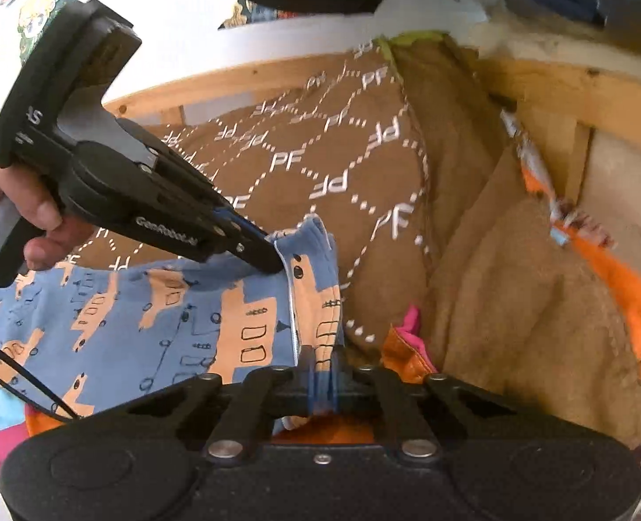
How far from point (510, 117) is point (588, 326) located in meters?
0.338

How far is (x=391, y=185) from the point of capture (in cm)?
25.1

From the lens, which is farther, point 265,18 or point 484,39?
point 265,18

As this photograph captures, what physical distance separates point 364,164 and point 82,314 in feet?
1.007

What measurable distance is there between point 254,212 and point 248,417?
9.88 inches

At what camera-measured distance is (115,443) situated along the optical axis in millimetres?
49

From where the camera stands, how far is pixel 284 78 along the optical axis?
20.24 inches

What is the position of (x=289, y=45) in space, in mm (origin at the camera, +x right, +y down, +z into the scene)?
(-61, -415, 536)

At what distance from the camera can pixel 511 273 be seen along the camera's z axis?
4.61 inches

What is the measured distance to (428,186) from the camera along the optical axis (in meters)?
0.242

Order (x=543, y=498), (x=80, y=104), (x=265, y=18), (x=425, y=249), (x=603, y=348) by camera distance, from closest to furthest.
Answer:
(x=543, y=498), (x=603, y=348), (x=80, y=104), (x=425, y=249), (x=265, y=18)

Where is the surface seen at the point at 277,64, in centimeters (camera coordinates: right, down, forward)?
(-7.5, -34.5, 50.4)

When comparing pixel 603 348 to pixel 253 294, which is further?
pixel 253 294

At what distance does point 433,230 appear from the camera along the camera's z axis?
220 mm

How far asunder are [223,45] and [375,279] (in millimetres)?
595

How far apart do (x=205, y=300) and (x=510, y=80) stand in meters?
0.432

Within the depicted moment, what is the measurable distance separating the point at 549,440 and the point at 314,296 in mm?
150

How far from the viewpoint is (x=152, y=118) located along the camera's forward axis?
55.2cm

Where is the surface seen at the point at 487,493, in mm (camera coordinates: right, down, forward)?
(27, 38, 39)

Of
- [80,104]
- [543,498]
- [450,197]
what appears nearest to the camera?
[543,498]

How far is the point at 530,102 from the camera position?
29.7cm

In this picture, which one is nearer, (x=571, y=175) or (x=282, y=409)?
(x=282, y=409)

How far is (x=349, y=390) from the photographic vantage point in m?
0.093
